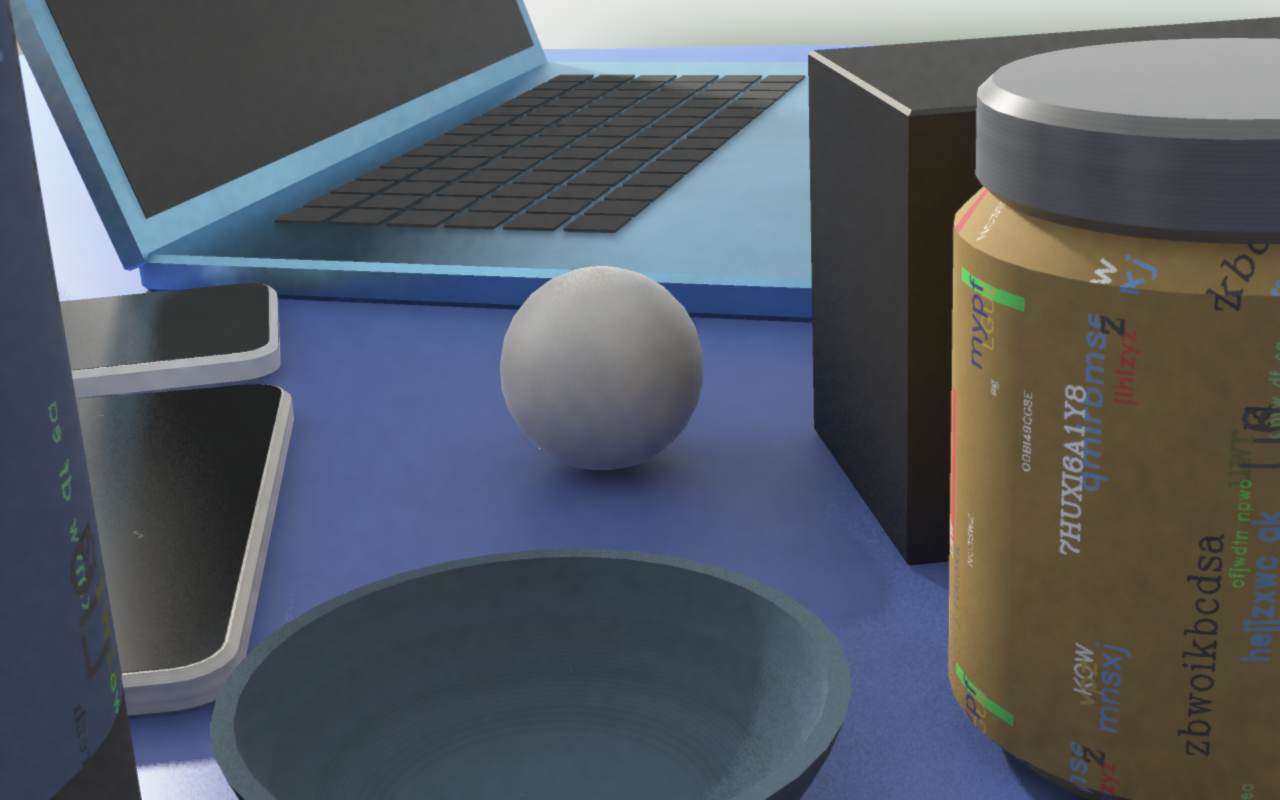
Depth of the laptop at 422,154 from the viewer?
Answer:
Depth: 63 centimetres.
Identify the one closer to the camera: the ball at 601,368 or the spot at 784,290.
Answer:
The ball at 601,368 is closer to the camera.
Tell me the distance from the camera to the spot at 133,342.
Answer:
Close to 45 centimetres.
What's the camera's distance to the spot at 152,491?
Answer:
The depth is 35 centimetres.
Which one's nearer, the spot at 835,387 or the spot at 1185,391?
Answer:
The spot at 1185,391, it seems.
